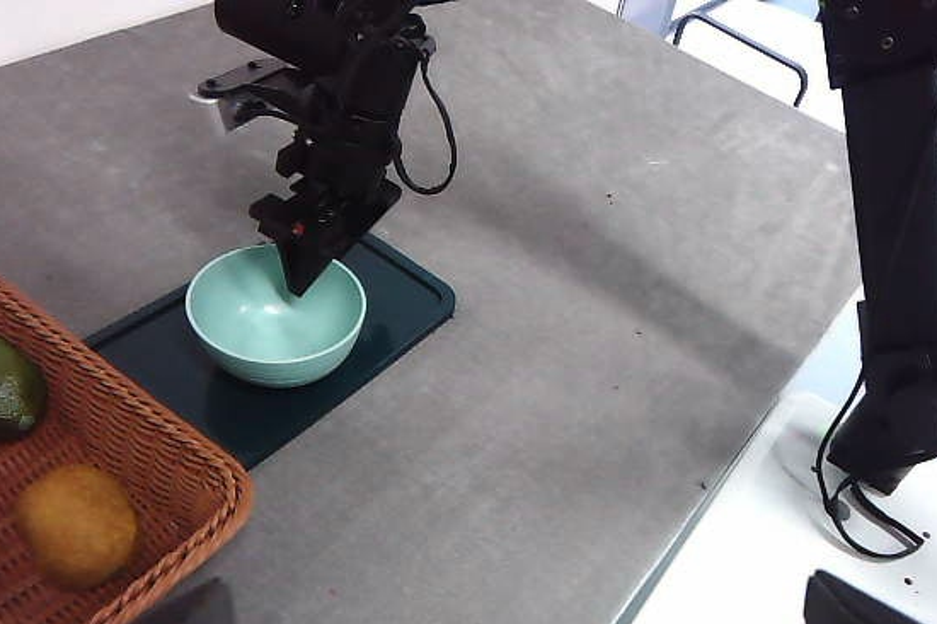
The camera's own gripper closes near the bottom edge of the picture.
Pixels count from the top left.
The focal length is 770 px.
The gripper needs to line up with the basket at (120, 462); what side-to-side move does that take? (in centimeters) Answer in JSON. Positive means right.
=> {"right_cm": -25}
How far should the end effector advance along its axis to be level with the orange-brown fruit? (in centimeters) Answer in JSON.
=> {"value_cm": 27}
Gripper needs to go left or right to reach the orange-brown fruit? Answer in JSON.
=> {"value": "left"}
